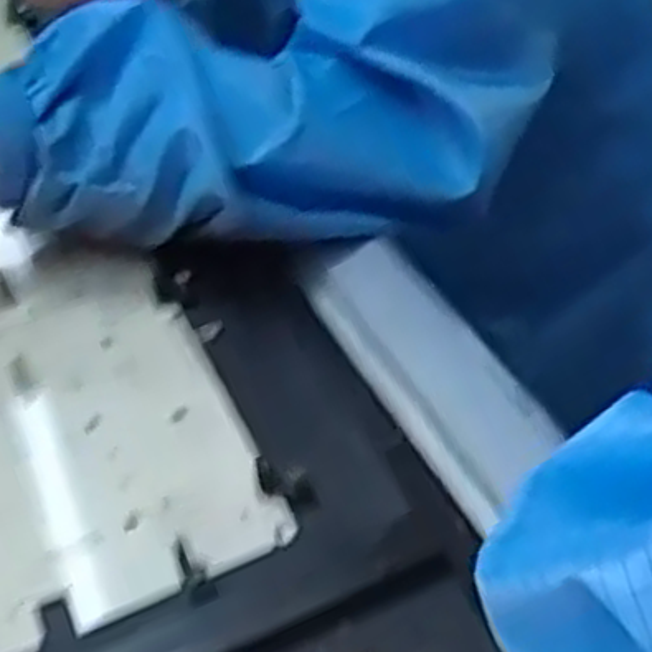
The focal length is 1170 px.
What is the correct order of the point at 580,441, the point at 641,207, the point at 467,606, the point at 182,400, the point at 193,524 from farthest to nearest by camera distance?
the point at 641,207 → the point at 182,400 → the point at 193,524 → the point at 467,606 → the point at 580,441

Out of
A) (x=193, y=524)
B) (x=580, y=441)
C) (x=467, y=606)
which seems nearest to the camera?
(x=580, y=441)

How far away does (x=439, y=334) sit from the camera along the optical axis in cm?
49.8

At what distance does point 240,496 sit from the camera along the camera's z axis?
42.8 centimetres

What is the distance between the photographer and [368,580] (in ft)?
1.263

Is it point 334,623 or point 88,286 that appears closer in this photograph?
point 334,623

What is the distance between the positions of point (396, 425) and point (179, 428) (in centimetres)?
8.4

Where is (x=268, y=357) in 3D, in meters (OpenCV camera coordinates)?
(-0.024, 0.013, 0.492)

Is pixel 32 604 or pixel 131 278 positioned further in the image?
pixel 131 278

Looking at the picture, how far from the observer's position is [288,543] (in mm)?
412

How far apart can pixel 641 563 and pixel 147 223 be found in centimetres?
31.6

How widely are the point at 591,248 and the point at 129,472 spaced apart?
44.6 cm

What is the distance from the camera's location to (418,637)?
14.88 inches

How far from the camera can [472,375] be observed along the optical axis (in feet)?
1.610

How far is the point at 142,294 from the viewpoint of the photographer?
0.523 metres

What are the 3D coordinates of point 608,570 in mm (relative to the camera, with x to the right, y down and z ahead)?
(60, 52, 254)

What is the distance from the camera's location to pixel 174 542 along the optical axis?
0.417 metres

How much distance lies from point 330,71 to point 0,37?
308mm

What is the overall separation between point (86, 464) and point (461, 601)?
0.500 feet

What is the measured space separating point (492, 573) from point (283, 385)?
7.74 inches

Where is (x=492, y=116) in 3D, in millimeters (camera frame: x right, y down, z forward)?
(79, -99, 544)

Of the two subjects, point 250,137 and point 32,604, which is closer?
point 32,604

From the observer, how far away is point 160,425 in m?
0.461
